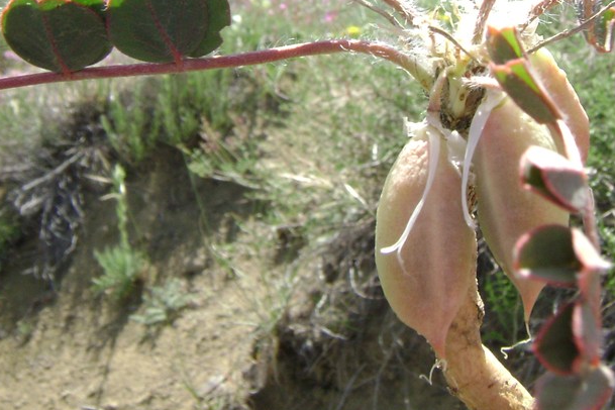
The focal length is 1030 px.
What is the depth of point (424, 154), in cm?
15.8
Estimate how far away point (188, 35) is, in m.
0.169
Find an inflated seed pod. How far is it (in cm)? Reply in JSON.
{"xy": [506, 178], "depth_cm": 15.0}
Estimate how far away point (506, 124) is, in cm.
15.3
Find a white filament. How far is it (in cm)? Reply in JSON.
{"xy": [427, 189], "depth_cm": 15.5}
